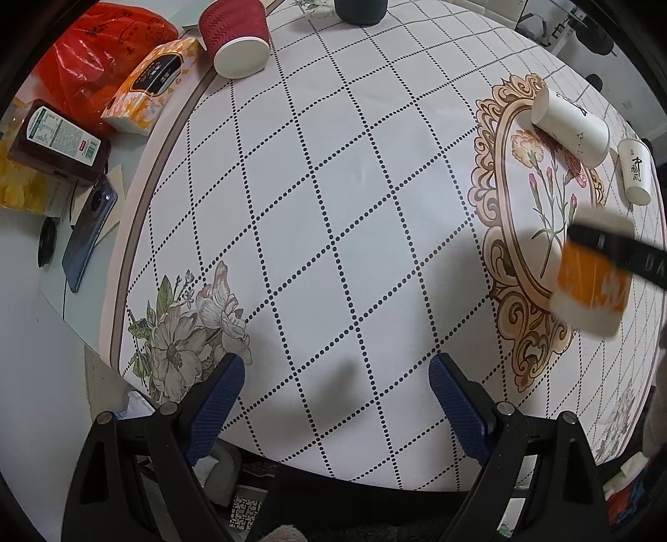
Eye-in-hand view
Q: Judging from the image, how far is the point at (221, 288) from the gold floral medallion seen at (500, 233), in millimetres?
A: The distance is about 241 mm.
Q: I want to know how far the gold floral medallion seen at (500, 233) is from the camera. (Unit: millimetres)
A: Depth: 184 mm.
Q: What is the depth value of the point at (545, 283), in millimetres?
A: Depth: 179 mm.
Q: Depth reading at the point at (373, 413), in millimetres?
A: 185 mm.
